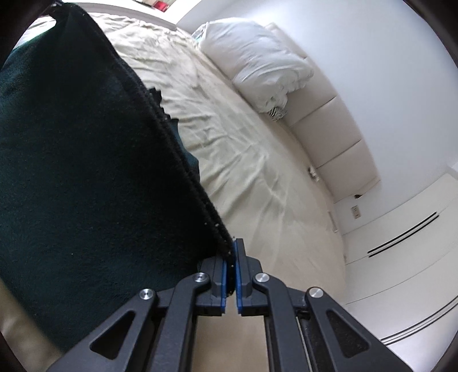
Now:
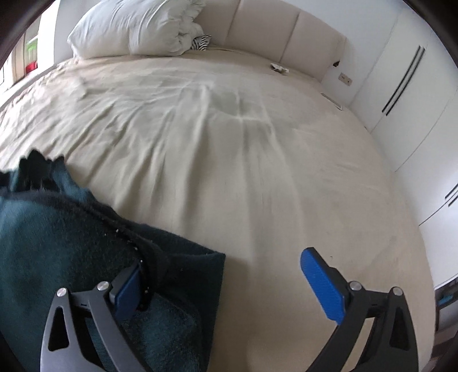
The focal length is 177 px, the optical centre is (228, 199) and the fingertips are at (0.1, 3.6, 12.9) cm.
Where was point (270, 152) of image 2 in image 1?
[275, 221]
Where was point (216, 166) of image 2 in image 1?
[248, 207]
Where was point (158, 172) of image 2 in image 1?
[220, 185]
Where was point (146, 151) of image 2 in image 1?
[219, 168]
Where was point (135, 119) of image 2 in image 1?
[219, 141]
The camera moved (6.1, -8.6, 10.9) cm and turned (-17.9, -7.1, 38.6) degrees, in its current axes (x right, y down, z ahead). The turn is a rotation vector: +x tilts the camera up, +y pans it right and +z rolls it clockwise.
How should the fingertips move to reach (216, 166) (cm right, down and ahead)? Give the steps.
Same point in image 1: (248, 207)
Lens distortion: small
Without the rotation = (248, 207) rotated by (17.9, 7.1, -38.6) degrees = (252, 131)
Disparity in x = 252 - 216 = 36 px
Pixels from centre = 252 - 228 = 24 px
Depth = (focal length × move right - pixels from centre × move ahead) / disparity = (177 × 6.1 - 24 × 10.9) / 36 = (1079.7 - 261.6) / 36 = 818.1 / 36 = 22.7 cm
Right of the camera = (x - centre x) × depth / focal length = (216 - 228) × 22.7 / 177 = -1.5 cm
Down from the camera = (y - centre y) × depth / focal length = (166 - 199) × 22.7 / 177 = -4.2 cm
Offset = (right, down, depth) - fingertips = (-1.5, -4.2, 22.7) - (0.1, 3.6, 12.9) = (-1.6, -7.8, 9.8) cm
Between the fingers? no
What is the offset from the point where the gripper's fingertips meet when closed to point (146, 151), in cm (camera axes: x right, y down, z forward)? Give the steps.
Same point in image 1: (219, 168)
Lens distortion: too large to triangulate
Depth by eye ≈ 21.7 cm
Right of the camera ≈ -11.2 cm
Down from the camera ≈ -6.6 cm
Offset = (right, down, depth) - fingertips = (-11.2, -6.6, 21.7) - (0.1, 3.6, 12.9) = (-11.3, -10.2, 8.8) cm
Between the fingers? no
